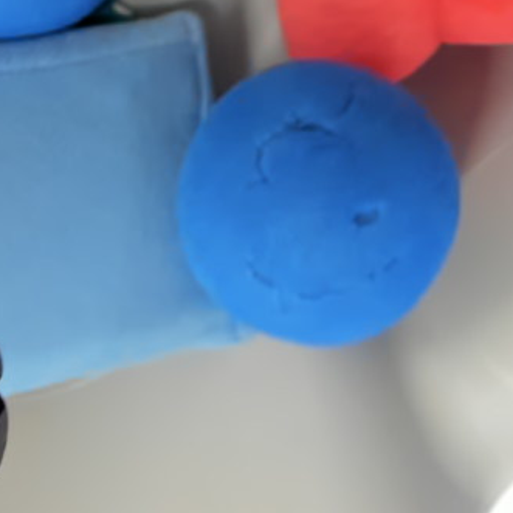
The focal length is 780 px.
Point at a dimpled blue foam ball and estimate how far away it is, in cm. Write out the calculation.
Location: (318, 191)
Endpoints: (258, 329), (376, 78)
Span in pixels = sqrt((376 - 258)^2 + (329 - 78)^2) = 277 px
Actual span ≈ 5.5 cm
Distance from the camera = focal length * actual span / span in pixels = 780 * 5.5 / 277 = 15.5 cm
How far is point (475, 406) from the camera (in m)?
0.18
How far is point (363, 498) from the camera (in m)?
0.17
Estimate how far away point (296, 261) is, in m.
0.14
